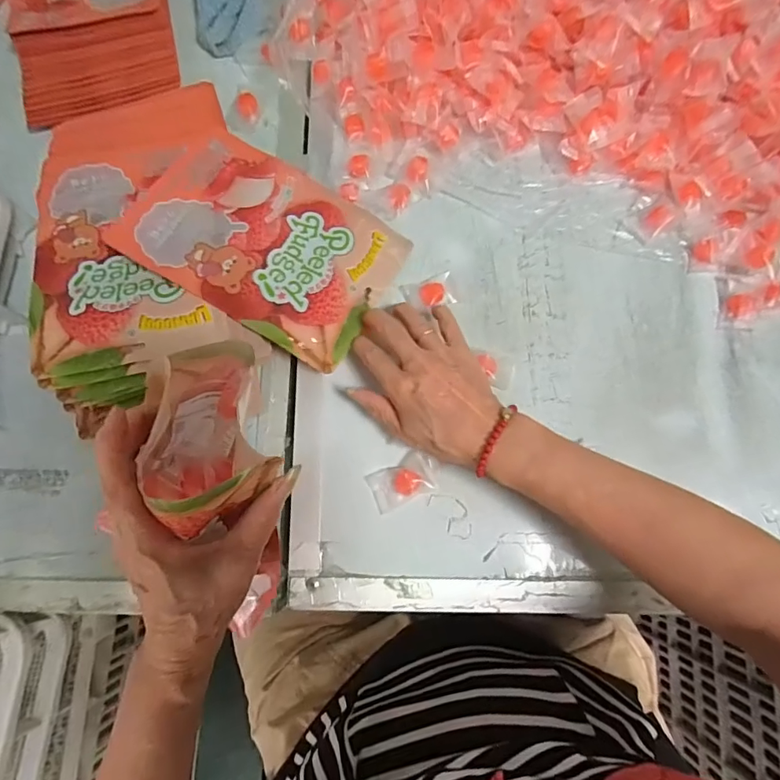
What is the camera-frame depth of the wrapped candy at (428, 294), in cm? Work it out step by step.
Edges: (405, 301), (452, 285)
True size parallel to the image plane ≈ 4.5 cm
Apparent size = √((452 - 405)² + (301 - 285)²) = 50 px
Focal length ≈ 480 px
Depth = focal length · true size / apparent size = 480 · 4.5 / 50 = 43.2 cm
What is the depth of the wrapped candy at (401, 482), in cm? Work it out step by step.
Edges: (372, 495), (437, 463)
True size parallel to the image plane ≈ 5.9 cm
Apparent size = √((437 - 372)² + (495 - 463)²) = 72 px
Depth = focal length · true size / apparent size = 480 · 5.9 / 72 = 39.3 cm
